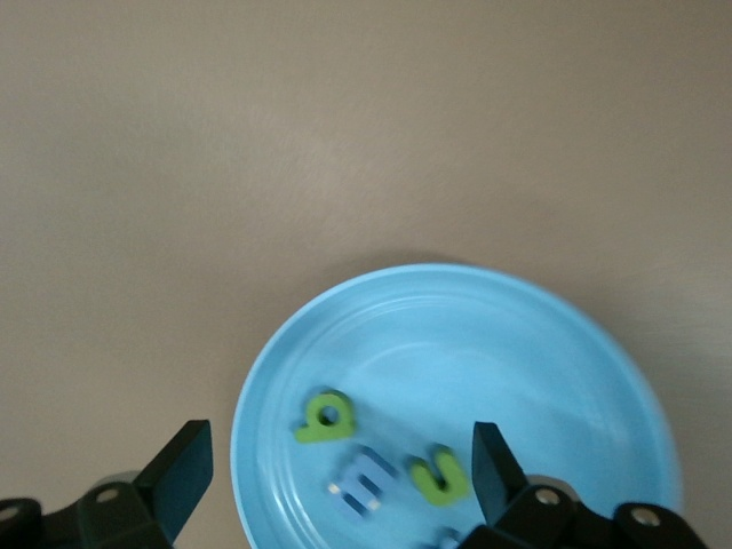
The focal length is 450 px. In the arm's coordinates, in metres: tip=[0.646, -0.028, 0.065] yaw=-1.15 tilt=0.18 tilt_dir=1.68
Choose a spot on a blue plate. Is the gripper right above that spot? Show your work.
Blue plate: pixel (436, 349)
Going straight down, the gripper lands at: (370, 396)
Error right in the picture ≈ 0.034 m
Error up in the picture ≈ 0.025 m
Picture right, in the arm's axes = (cos(yaw), sin(yaw)) = (cos(-1.15), sin(-1.15)) = (0.408, -0.913)
Picture up, in the arm's axes = (-sin(yaw), cos(yaw)) = (0.913, 0.408)
Move = error right × picture right + error up × picture up = 0.034 × (0.408, -0.913) + 0.025 × (0.913, 0.408) = (0.037, -0.021) m
Target = tip + move = (0.646, -0.028) + (0.037, -0.021) = (0.683, -0.049) m
Distance to move = √(0.037² + (-0.021)²) = 0.043 m
Lined up (within 0.02 m)? 0.043 ≥ 0.02, so no
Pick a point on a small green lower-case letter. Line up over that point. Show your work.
Small green lower-case letter: pixel (328, 412)
Going straight down, the gripper lands at: (370, 396)
Error right in the picture ≈ -0.023 m
Error up in the picture ≈ -0.009 m
Picture right, in the arm's axes = (cos(yaw), sin(yaw)) = (cos(-1.15), sin(-1.15)) = (0.408, -0.913)
Picture up, in the arm's axes = (-sin(yaw), cos(yaw)) = (0.913, 0.408)
Move = error right × picture right + error up × picture up = -0.023 × (0.408, -0.913) + (-0.009) × (0.913, 0.408) = (-0.018, 0.017) m
Target = tip + move = (0.646, -0.028) + (-0.018, 0.017) = (0.628, -0.011) m
Distance to move = √((-0.018)² + 0.017²) = 0.025 m
Lined up before moving (within 0.02 m)? 0.025 ≥ 0.02, so no
